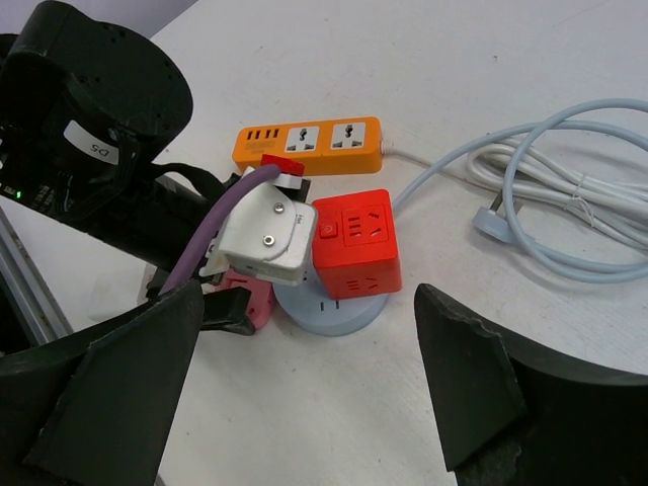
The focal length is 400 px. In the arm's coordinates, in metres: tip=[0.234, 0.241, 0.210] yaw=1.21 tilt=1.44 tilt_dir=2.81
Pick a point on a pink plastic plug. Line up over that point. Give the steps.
Pink plastic plug: pixel (261, 301)
Where the gripper would land: (376, 395)
Offset right in the picture ≈ -0.093 m
Offset up in the picture ≈ 0.080 m
Picture right, in the arm's axes = (cos(yaw), sin(yaw)) = (cos(1.21), sin(1.21)) = (0.353, 0.936)
Picture up, in the arm's axes = (-sin(yaw), cos(yaw)) = (-0.936, 0.353)
Move = offset right * picture right + offset up * picture up = -0.093 * (0.353, 0.936) + 0.080 * (-0.936, 0.353) = (-0.108, -0.059) m
New position = tip + move = (0.234, 0.241) + (-0.108, -0.059) = (0.126, 0.182) m
Distance to move = sqrt((-0.108)^2 + (-0.059)^2) = 0.123 m
Already lined up (within 0.02 m)? 0.123 >= 0.02, so no
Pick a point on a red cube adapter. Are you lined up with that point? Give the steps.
Red cube adapter: pixel (356, 262)
Where the gripper would land: (376, 395)
Offset right in the picture ≈ 0.004 m
Offset up in the picture ≈ 0.069 m
Picture right, in the arm's axes = (cos(yaw), sin(yaw)) = (cos(1.21), sin(1.21)) = (0.353, 0.936)
Picture up, in the arm's axes = (-sin(yaw), cos(yaw)) = (-0.936, 0.353)
Move = offset right * picture right + offset up * picture up = 0.004 * (0.353, 0.936) + 0.069 * (-0.936, 0.353) = (-0.063, 0.028) m
New position = tip + move = (0.234, 0.241) + (-0.063, 0.028) = (0.171, 0.269) m
Distance to move = sqrt((-0.063)^2 + 0.028^2) = 0.069 m
Lined up (within 0.02 m)? 0.069 >= 0.02, so no
